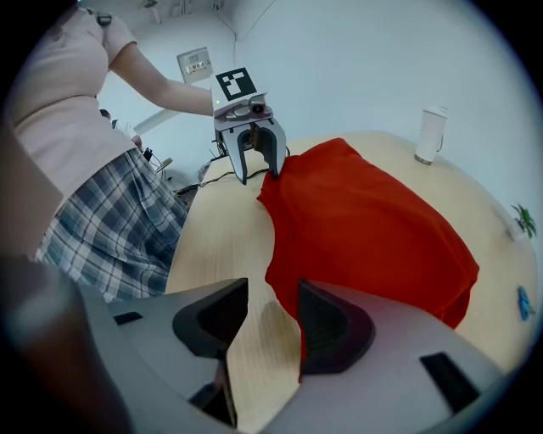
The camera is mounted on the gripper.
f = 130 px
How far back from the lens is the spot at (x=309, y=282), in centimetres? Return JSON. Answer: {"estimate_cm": 8.6}
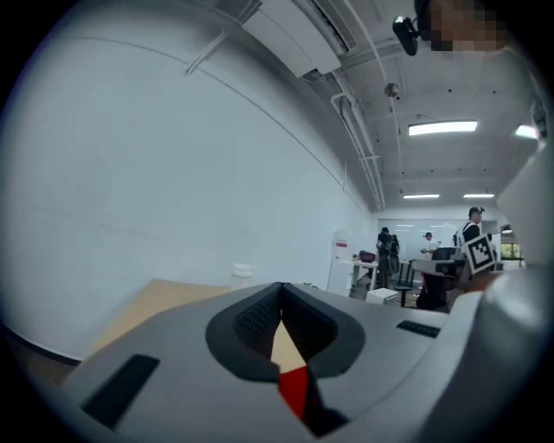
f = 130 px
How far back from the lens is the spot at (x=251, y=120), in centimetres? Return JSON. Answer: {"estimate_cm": 88.9}
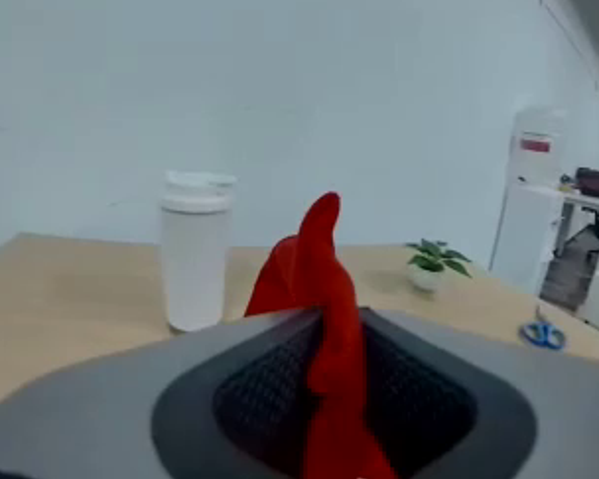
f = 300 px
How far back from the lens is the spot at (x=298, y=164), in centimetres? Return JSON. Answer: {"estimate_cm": 79.3}
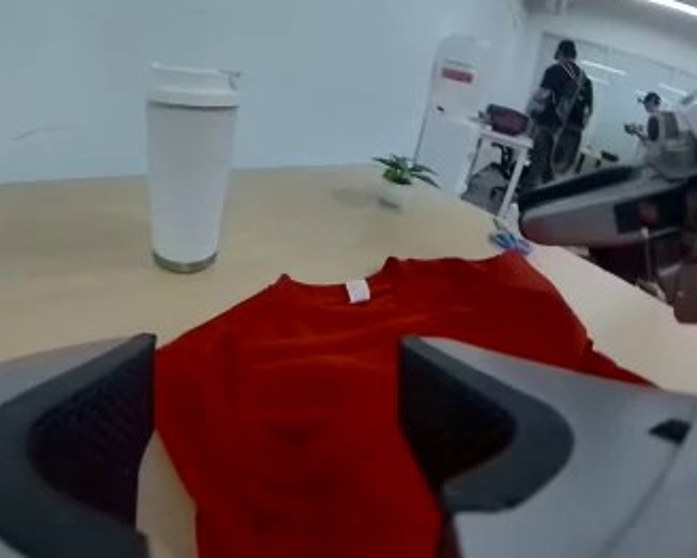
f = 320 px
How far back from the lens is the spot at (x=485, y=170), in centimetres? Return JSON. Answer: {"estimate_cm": 425.6}
